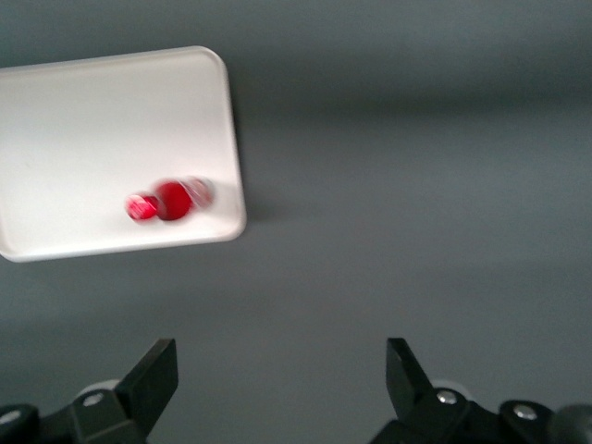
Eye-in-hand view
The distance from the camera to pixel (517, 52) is 0.489 metres.
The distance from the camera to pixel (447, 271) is 0.533 metres.
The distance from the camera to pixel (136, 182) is 0.510 metres.
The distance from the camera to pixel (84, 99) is 0.492 metres.
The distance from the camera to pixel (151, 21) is 0.479 metres.
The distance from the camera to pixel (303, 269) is 0.531 metres.
